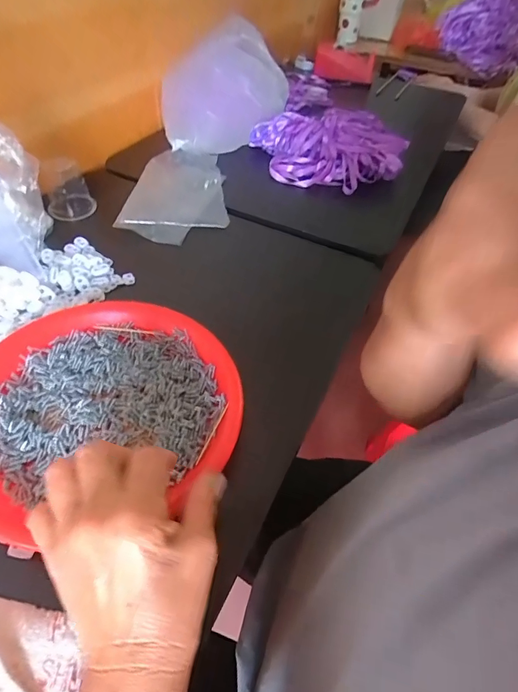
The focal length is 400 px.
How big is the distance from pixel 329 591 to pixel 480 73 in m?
1.64

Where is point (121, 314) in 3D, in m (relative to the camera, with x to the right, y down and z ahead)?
(-0.140, -0.032, 0.408)

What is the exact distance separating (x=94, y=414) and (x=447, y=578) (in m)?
0.28

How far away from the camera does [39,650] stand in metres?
0.23

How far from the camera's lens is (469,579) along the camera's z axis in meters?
0.20

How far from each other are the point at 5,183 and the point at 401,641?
0.51 metres

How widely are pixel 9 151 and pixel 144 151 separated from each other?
29.6 centimetres

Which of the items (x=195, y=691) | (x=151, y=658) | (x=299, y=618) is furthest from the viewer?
(x=195, y=691)

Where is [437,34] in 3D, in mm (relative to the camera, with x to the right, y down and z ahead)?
(652, -1137, 1460)

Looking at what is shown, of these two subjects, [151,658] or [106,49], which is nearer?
[151,658]

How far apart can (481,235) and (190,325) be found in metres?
0.32

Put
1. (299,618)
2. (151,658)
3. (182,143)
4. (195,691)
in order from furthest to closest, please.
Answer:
(182,143), (195,691), (299,618), (151,658)

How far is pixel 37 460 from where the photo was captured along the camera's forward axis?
319 millimetres

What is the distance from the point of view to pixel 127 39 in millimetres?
799

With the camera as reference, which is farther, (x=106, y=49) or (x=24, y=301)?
(x=106, y=49)

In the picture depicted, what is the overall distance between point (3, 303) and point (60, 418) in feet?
0.53

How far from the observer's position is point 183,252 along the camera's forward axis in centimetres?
53.1

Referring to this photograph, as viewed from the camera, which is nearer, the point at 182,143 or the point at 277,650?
the point at 277,650

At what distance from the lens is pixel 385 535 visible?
25.6cm

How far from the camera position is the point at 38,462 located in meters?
0.32

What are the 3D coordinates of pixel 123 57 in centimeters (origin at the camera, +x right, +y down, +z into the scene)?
(-28.8, -61.5, 85.2)

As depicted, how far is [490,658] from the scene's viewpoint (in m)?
0.18

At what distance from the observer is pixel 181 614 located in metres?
0.20
